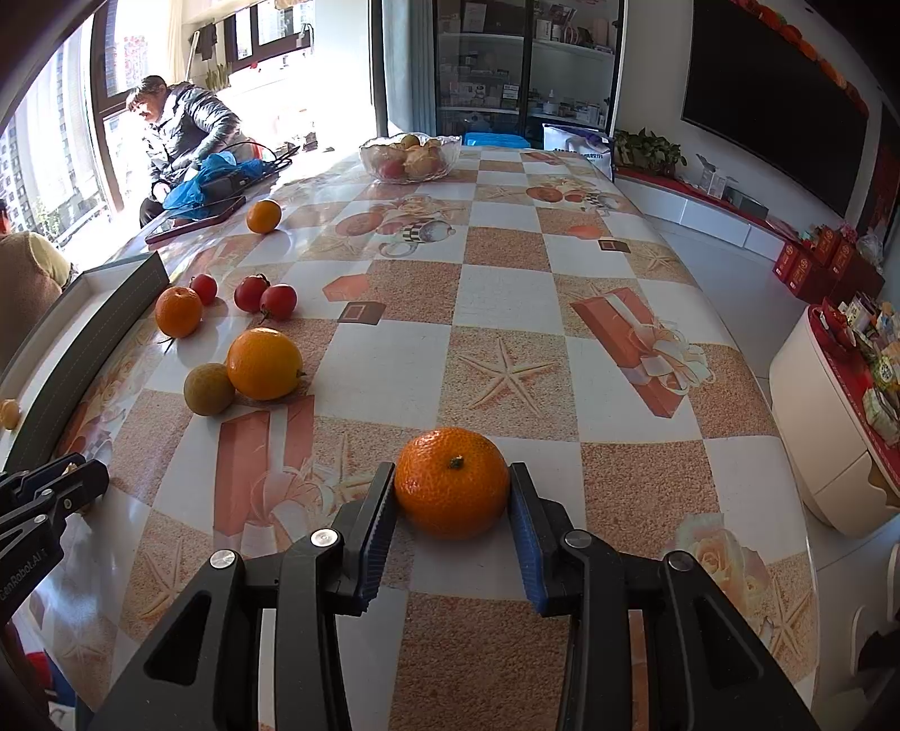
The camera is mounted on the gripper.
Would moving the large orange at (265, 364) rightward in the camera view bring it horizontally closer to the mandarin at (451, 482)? yes
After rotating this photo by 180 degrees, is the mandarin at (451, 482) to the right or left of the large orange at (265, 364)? left
